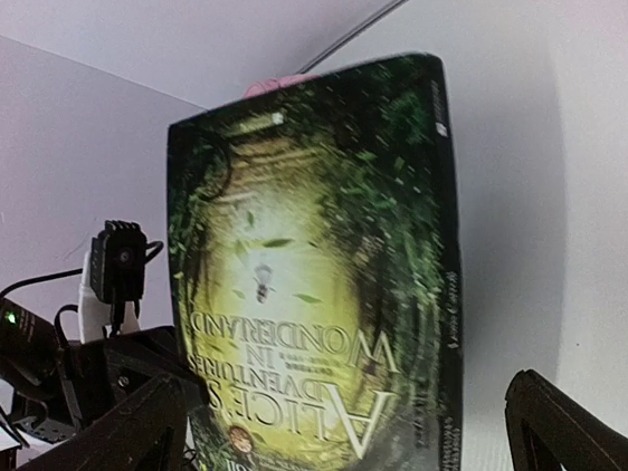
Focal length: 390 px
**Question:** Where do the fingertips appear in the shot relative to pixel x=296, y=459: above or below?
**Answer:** above

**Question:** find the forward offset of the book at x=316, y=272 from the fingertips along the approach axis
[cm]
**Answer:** about 6.5 cm

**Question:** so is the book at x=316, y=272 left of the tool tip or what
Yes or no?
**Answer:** yes

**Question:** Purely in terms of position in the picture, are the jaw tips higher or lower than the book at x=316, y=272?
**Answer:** lower

